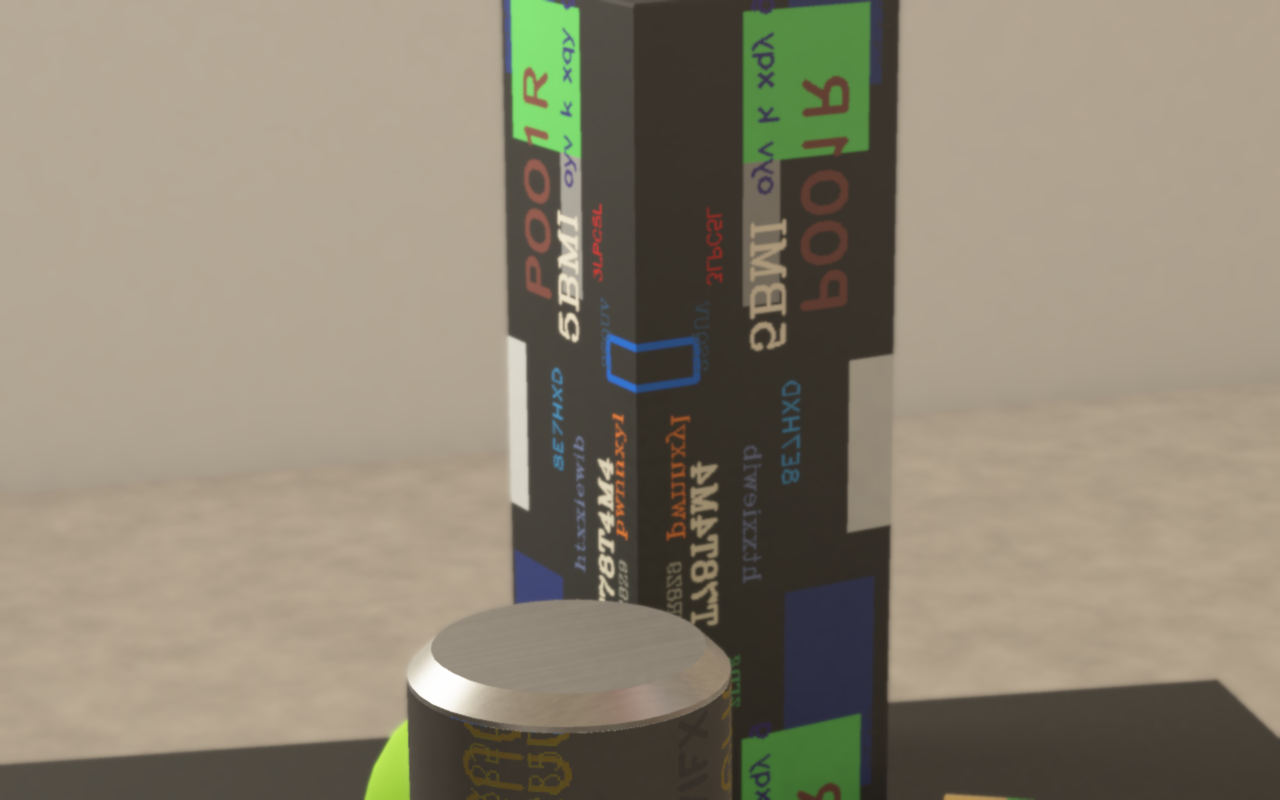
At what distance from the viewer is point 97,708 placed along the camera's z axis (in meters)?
2.659

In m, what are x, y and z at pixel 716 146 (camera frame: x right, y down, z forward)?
(0.018, -0.059, 0.662)

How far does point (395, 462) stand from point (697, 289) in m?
2.805

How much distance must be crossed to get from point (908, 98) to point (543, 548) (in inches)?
113.27

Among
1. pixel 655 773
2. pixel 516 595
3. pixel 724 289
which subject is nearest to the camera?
pixel 655 773

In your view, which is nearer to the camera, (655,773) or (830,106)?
(655,773)

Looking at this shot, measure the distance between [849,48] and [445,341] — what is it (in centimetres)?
278.8

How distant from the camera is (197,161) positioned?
330.6 cm

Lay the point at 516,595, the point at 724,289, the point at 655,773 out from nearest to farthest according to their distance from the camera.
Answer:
the point at 655,773
the point at 724,289
the point at 516,595

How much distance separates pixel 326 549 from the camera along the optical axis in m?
3.123

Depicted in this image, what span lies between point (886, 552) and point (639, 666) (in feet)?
0.874

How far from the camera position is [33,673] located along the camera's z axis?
2751mm

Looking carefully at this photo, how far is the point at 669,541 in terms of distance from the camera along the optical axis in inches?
26.76

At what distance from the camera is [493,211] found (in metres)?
3.425

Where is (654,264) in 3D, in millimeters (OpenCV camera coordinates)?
(3, -31, 661)

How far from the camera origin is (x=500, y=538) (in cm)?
315.7

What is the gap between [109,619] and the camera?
2.902m

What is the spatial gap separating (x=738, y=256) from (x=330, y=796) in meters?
0.189

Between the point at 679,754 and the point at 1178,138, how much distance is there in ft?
10.877

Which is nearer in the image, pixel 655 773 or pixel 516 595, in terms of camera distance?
pixel 655 773

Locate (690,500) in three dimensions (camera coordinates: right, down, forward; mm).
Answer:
(12, 24, 680)

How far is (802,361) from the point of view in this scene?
68.7 centimetres

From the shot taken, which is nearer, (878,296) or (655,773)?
(655,773)
